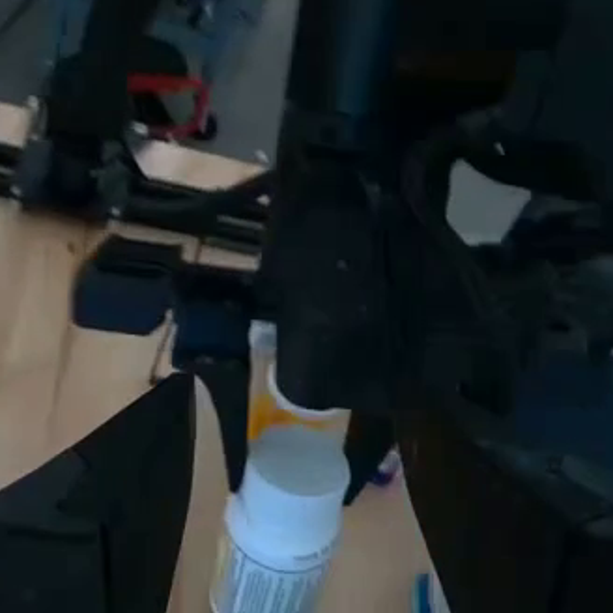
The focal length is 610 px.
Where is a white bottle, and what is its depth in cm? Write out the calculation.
Location: (286, 503)
Opposite edges: (227, 522), (336, 542)
Span in the image = sqrt((336 - 227)^2 + (542 - 522)^2) = 111 px
Real span ≈ 4.6 cm
Depth = focal length * real span / span in the image = 610 * 4.6 / 111 = 25.3 cm
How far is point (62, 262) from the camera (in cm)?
64.1
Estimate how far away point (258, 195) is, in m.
0.731
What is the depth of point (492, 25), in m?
0.135
